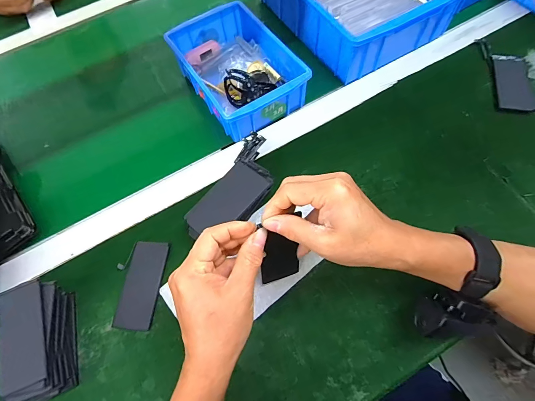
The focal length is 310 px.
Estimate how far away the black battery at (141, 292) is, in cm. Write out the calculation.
Edge pixels: (151, 242), (130, 330)
Physical size ≈ 10.6 cm
Apparent size = √((151 - 130)² + (330 - 242)²) = 90 px
Distance = focal length · physical size / apparent size = 310 · 10.6 / 90 = 36.5 cm
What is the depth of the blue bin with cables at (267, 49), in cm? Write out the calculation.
Edge pixels: (205, 12), (278, 119)
Physical size ≈ 19.7 cm
Apparent size = √((278 - 205)² + (119 - 12)²) = 130 px
Distance = focal length · physical size / apparent size = 310 · 19.7 / 130 = 47.0 cm
